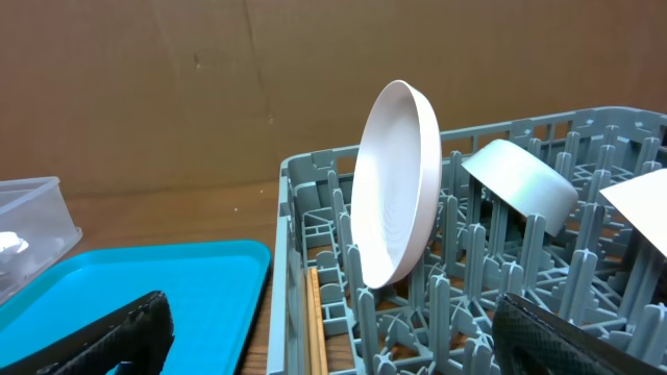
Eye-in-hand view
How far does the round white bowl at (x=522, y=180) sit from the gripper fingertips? about 28.0 cm
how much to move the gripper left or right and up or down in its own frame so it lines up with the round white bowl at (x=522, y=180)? right by 17.5 cm / down by 5.3 cm
